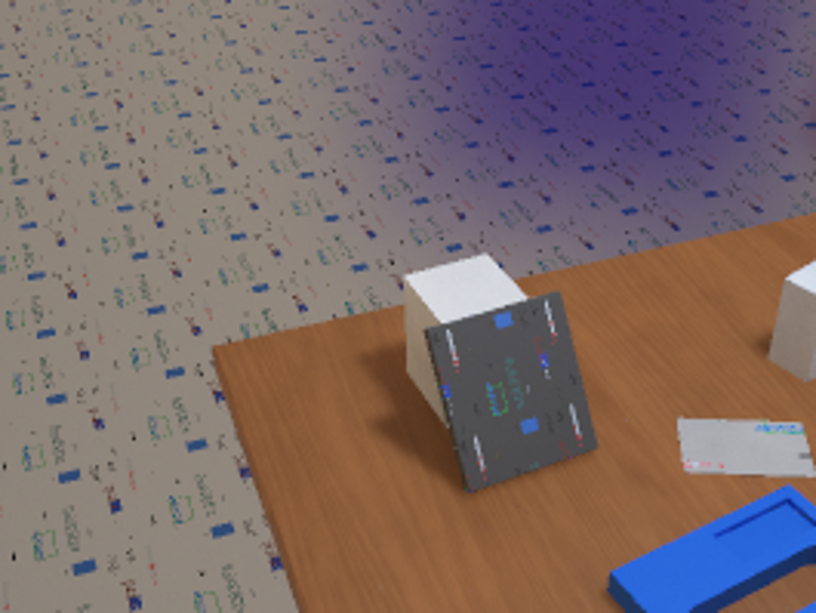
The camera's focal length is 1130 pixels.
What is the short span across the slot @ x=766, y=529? 1.0 inches.
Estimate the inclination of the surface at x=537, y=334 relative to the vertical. 34°.
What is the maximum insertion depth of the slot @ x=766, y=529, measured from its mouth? 0.2 inches.
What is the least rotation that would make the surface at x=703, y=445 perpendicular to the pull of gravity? 0°.
